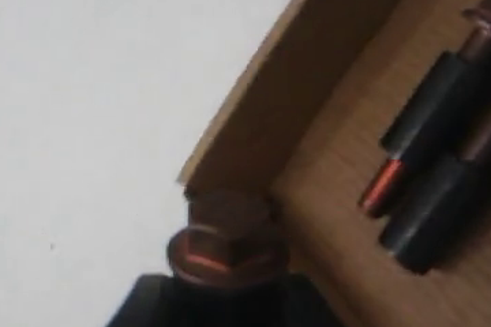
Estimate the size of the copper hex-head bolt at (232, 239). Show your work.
Real size ≈ 1.9 cm
Endpoints: (172, 239), (284, 239)
Apparent size = 284 - 172 = 112 px
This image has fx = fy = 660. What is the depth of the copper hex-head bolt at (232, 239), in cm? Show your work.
Depth = focal length × real size / apparent size = 660 × 1.9 / 112 = 11.2 cm
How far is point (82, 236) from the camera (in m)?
0.32
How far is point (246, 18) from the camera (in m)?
0.27
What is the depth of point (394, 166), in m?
0.20
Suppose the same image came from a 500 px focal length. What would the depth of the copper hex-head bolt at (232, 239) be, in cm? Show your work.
Depth = focal length × real size / apparent size = 500 × 1.9 / 112 = 8.5 cm
